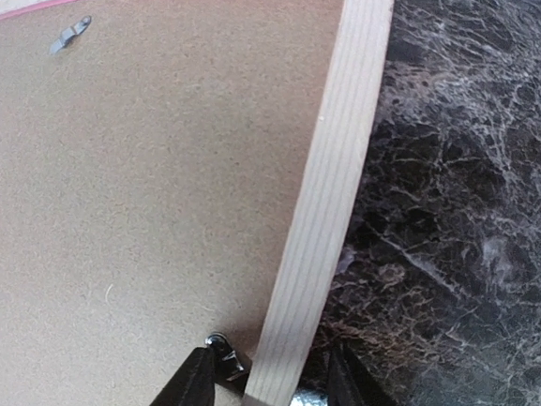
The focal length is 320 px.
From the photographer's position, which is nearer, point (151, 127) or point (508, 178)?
point (508, 178)

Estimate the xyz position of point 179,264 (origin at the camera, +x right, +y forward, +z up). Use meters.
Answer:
(-0.031, 0.105, -0.021)

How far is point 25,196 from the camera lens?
122 millimetres

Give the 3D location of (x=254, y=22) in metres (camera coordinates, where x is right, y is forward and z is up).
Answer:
(-0.006, 0.103, 0.065)

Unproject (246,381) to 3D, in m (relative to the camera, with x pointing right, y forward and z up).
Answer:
(-0.008, 0.099, -0.061)

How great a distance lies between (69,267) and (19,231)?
41mm

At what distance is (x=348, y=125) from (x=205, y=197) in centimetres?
5.1

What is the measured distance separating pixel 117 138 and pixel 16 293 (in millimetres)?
100

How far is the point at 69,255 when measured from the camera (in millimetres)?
115

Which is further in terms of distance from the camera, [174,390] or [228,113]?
[228,113]

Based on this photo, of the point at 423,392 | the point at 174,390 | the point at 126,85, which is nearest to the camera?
the point at 174,390

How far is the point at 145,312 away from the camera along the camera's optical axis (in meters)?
0.106

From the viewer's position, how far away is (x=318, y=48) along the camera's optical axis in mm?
98

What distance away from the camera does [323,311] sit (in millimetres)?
100

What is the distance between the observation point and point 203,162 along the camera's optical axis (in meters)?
0.105

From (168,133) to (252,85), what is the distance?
0.034 m

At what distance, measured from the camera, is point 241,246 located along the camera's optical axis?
10.1 centimetres

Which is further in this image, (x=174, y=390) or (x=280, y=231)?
(x=280, y=231)

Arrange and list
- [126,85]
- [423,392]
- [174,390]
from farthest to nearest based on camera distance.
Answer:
[126,85] > [423,392] > [174,390]

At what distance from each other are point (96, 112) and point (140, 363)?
101mm

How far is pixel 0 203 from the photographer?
127mm

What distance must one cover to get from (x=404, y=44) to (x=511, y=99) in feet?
0.139

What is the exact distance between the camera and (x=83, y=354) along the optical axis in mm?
112
